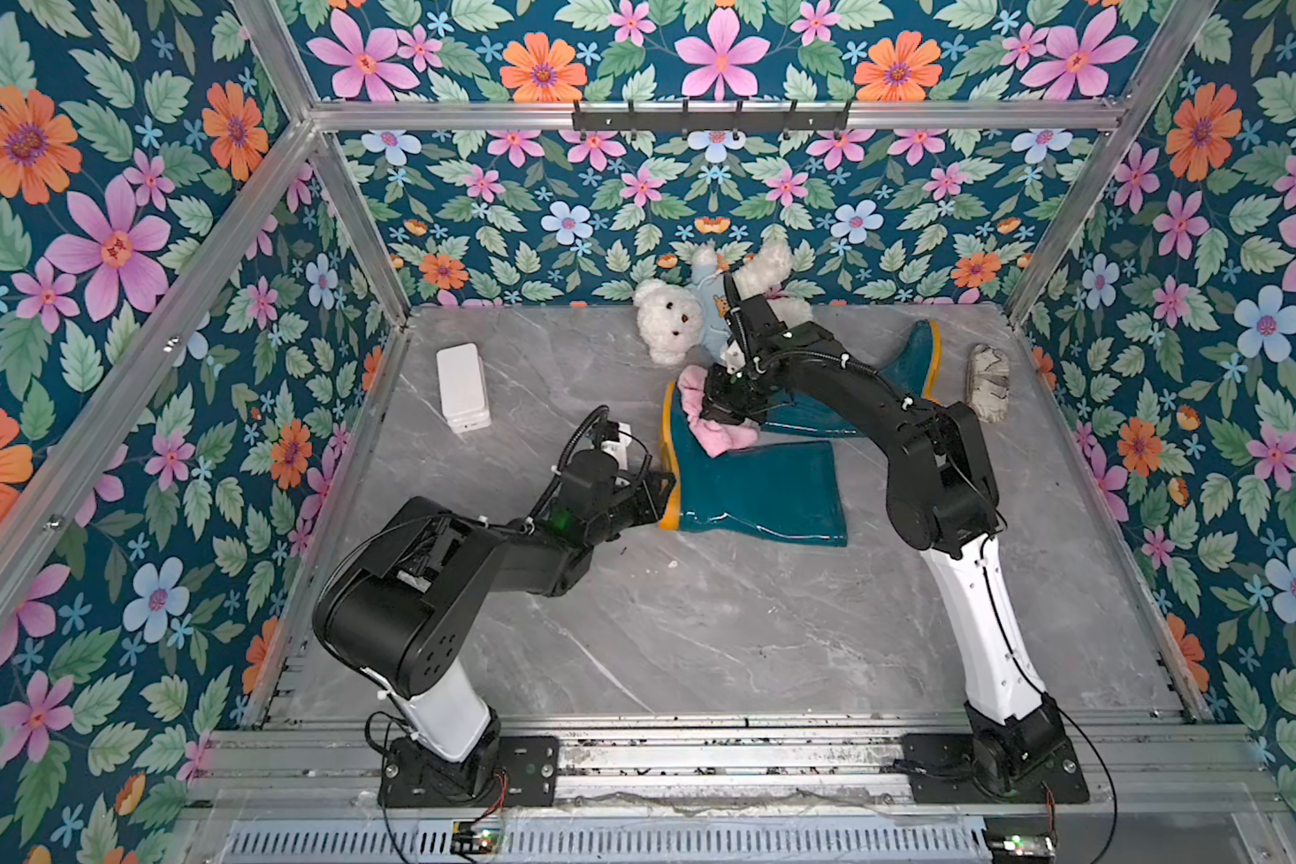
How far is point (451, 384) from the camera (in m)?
1.057
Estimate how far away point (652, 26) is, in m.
0.864
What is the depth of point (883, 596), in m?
0.887
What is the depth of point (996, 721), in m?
0.653
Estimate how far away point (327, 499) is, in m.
1.034
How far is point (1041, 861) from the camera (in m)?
0.701
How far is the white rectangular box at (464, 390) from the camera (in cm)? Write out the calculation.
Endpoints: (457, 345), (470, 434)
Physical span ≈ 15.7 cm
Apparent span = √((470 - 457)² + (434 - 345)²) = 90 px
Focal length ≈ 650 px
Depth = focal length · physical span / apparent span = 650 · 15.7 / 90 = 113.4 cm
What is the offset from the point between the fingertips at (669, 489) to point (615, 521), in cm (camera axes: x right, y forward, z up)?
-6.6, -13.1, -1.5
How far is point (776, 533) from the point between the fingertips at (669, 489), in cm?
16.5
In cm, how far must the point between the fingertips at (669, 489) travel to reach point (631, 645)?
21.4
